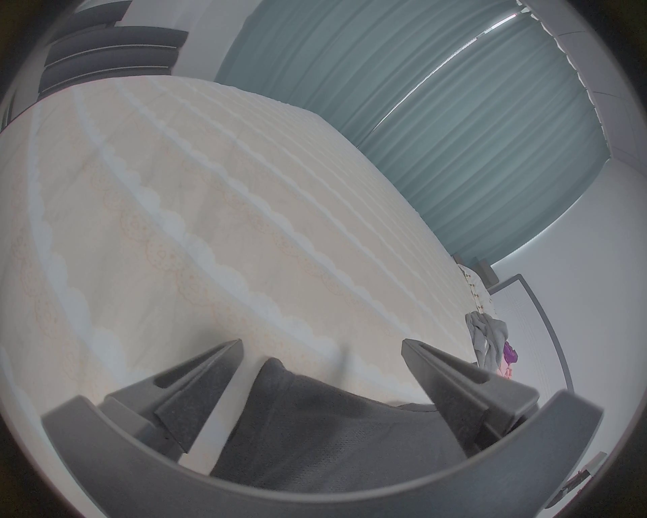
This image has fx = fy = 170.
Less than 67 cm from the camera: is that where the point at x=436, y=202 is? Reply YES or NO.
NO

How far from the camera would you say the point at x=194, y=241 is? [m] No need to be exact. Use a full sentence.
Measured from the camera, the point at x=194, y=241 is 0.10 m away.

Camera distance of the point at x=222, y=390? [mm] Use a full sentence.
From where the picture was taken, the point at x=222, y=390 is about 66 mm away.

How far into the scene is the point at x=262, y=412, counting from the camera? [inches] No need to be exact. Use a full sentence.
The point at x=262, y=412 has a depth from the camera of 3 in.

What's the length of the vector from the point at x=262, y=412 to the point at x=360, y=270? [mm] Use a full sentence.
The straight-line distance between the point at x=262, y=412 and the point at x=360, y=270 is 173 mm.

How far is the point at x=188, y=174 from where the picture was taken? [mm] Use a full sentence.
The z-distance from the camera to the point at x=188, y=174 is 122 mm.

